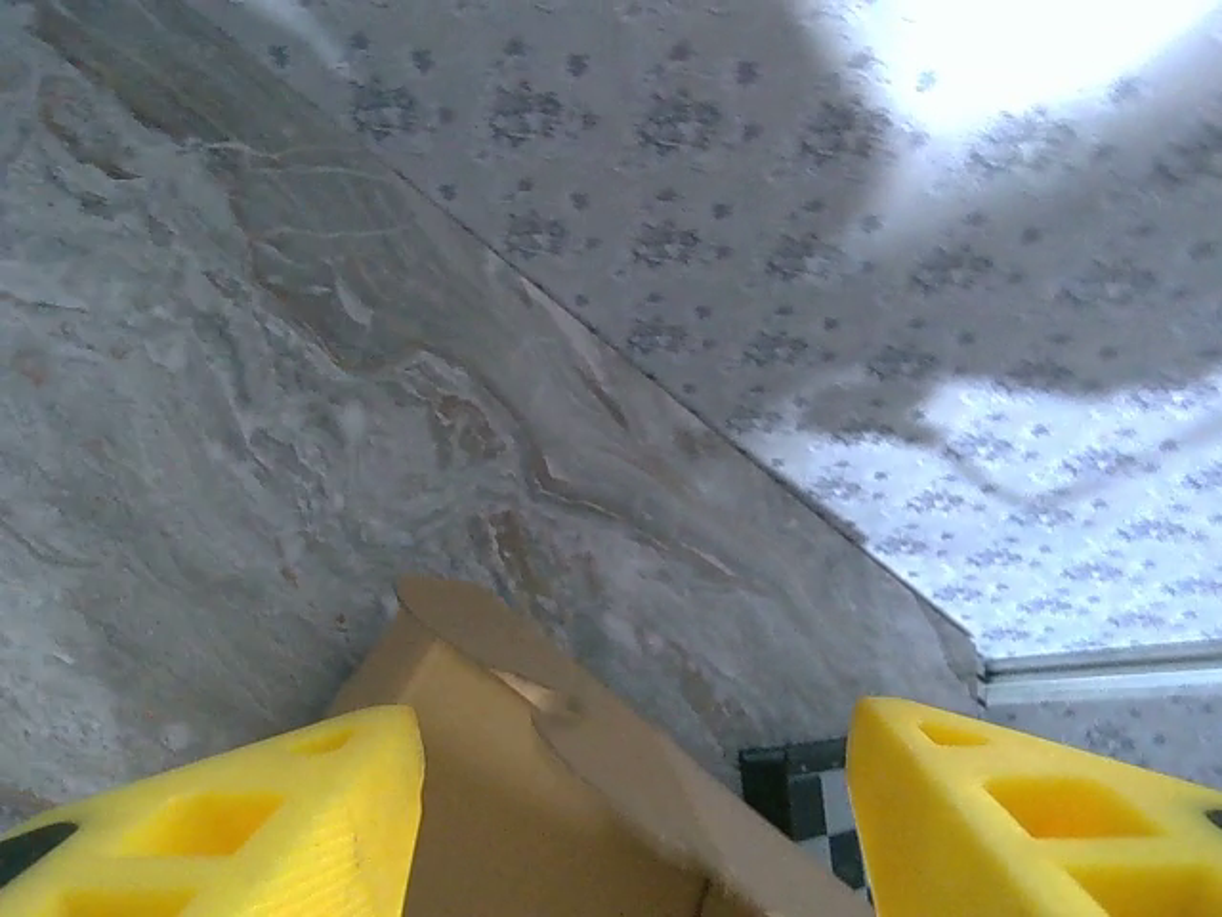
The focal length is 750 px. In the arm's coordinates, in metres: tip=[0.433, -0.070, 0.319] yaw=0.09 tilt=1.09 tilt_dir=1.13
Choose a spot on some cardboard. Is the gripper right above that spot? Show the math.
Cardboard: at (566, 810)
Where the gripper would land: (100, 771)
Error right in the image ≈ 0.209 m
Error up in the image ≈ -0.015 m
Image right, in the arm's axes = (cos(yaw), sin(yaw)) = (cos(0.09), sin(0.09)) = (0.996, 0.090)
Image up, in the arm's axes = (-sin(yaw), cos(yaw)) = (-0.090, 0.996)
Move = error right × image right + error up × image up = 0.209 × (0.996, 0.090) + (-0.015) × (-0.090, 0.996) = (0.210, 0.004) m
New position = tip + move = (0.433, -0.070) + (0.210, 0.004) = (0.643, -0.066) m
Distance to move = √(0.210² + 0.004²) = 0.210 m
Lined up (within 0.02 m)? 0.210 ≥ 0.02, so no
